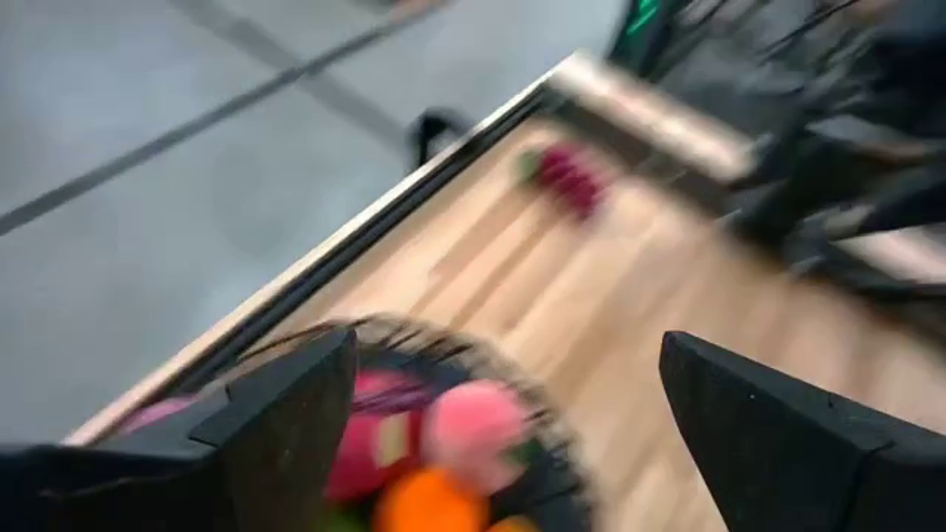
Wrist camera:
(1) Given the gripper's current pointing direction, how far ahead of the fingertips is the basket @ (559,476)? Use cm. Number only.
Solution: 24.3
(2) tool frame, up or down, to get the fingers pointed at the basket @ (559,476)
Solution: down
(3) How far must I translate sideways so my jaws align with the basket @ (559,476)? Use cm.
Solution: right by 6.4
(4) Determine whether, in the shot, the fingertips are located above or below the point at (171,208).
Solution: below
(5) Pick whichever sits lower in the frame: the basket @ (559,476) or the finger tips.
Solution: the basket @ (559,476)
